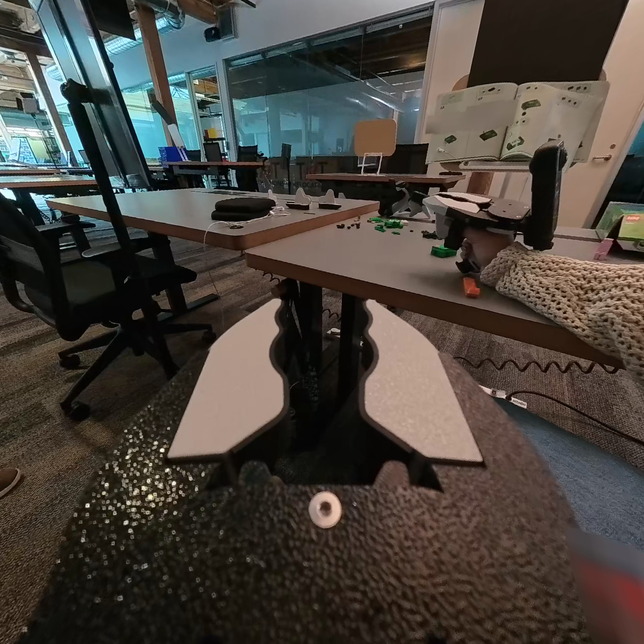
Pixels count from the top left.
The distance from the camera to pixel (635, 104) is two hundred sixty-two centimetres.
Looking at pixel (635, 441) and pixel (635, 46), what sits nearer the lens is pixel (635, 441).
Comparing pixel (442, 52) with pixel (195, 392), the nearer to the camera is pixel (195, 392).
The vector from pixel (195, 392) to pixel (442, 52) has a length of four hundred seventy-seven centimetres.
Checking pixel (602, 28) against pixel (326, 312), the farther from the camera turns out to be pixel (326, 312).
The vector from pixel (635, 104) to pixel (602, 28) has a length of three hundred forty-three centimetres.
